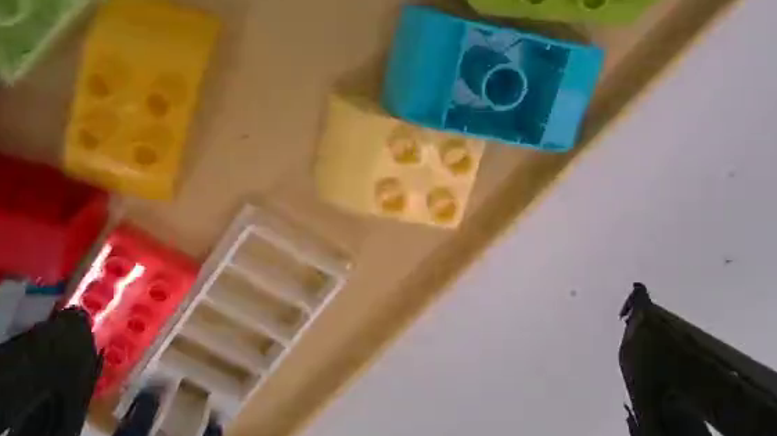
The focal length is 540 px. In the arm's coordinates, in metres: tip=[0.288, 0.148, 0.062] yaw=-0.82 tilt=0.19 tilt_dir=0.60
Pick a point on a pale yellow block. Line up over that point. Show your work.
Pale yellow block: pixel (405, 164)
Spot straight below the gripper: (353, 188)
Error right in the picture ≈ 0.015 m
Error up in the picture ≈ 0.008 m
Picture right, in the arm's axes = (cos(yaw), sin(yaw)) = (cos(-0.82), sin(-0.82)) = (0.682, -0.731)
Picture up, in the arm's axes = (-sin(yaw), cos(yaw)) = (0.731, 0.682)
Move = error right × picture right + error up × picture up = 0.015 × (0.682, -0.731) + 0.008 × (0.731, 0.682) = (0.016, -0.006) m
Goal = tip + move = (0.288, 0.148) + (0.016, -0.006) = (0.304, 0.142) m
Length of the move = √(0.016² + (-0.006)²) = 0.017 m
Already lined up (within 0.02 m)? 0.017 < 0.02, so yes
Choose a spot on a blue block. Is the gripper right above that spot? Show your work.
Blue block: pixel (490, 76)
Spot straight below the gripper: (353, 188)
Error right in the picture ≈ 0.040 m
Error up in the picture ≈ 0.033 m
Picture right, in the arm's axes = (cos(yaw), sin(yaw)) = (cos(-0.82), sin(-0.82)) = (0.682, -0.731)
Picture up, in the arm's axes = (-sin(yaw), cos(yaw)) = (0.731, 0.682)
Move = error right × picture right + error up × picture up = 0.040 × (0.682, -0.731) + 0.033 × (0.731, 0.682) = (0.051, -0.007) m
Goal = tip + move = (0.288, 0.148) + (0.051, -0.007) = (0.339, 0.141) m
Length of the move = √(0.051² + (-0.007)²) = 0.051 m
Lined up (within 0.02 m)? 0.051 ≥ 0.02, so no
